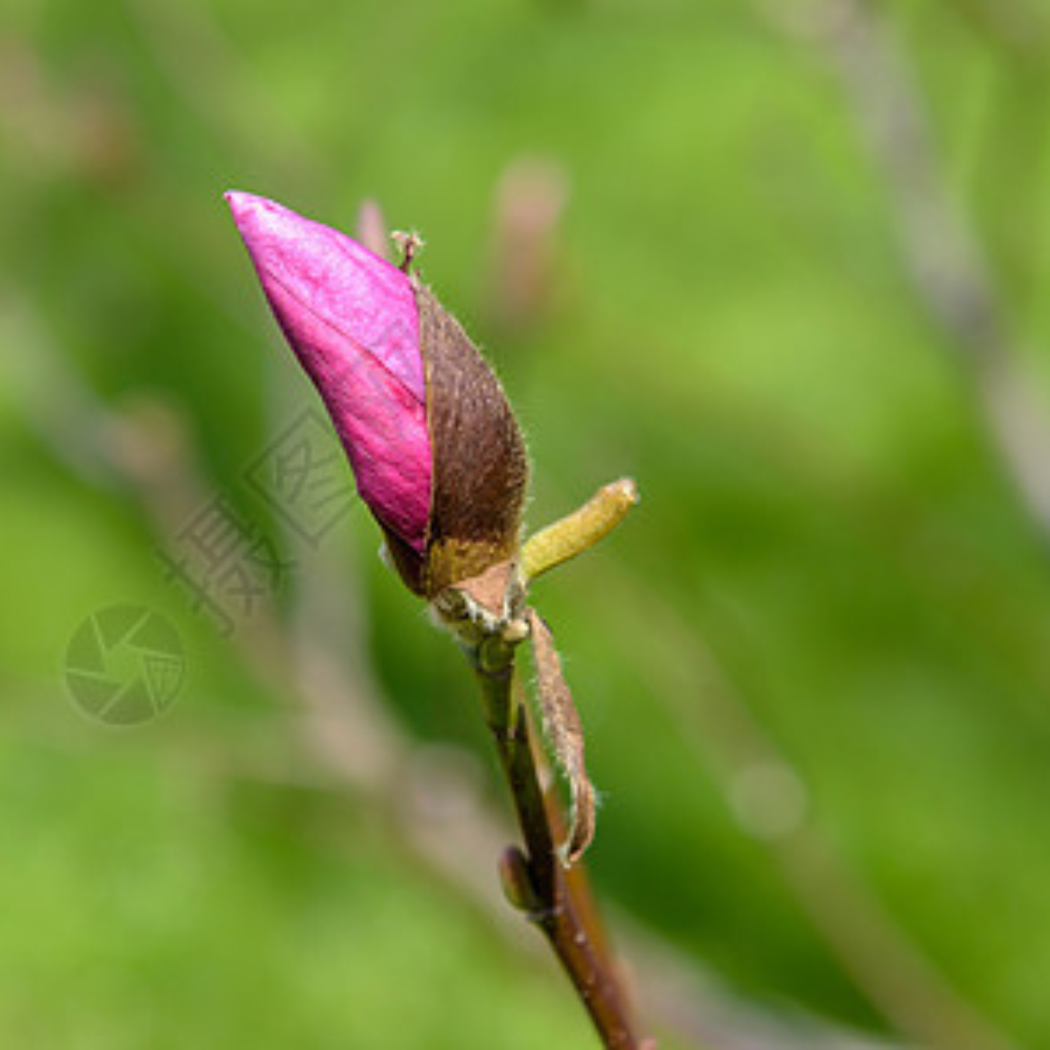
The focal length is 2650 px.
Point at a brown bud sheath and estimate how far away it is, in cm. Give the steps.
Pixel: (467, 470)
Endpoints: (421, 285), (484, 607)
Apparent size = √((484 - 421)² + (607 - 285)²) = 328 px
Actual size ≈ 3.0 cm
Distance = focal length × actual size / apparent size = 2650 × 3.0 / 328 = 24.2 cm
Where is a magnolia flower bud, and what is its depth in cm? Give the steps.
Pixel: (400, 400)
Endpoints: (250, 194), (505, 610)
Apparent size = √((505 - 250)² + (610 - 194)²) = 488 px
Actual size ≈ 4.5 cm
Distance = focal length × actual size / apparent size = 2650 × 4.5 / 488 = 24.4 cm
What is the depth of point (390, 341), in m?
0.24
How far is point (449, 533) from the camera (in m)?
0.24
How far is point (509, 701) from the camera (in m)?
0.26
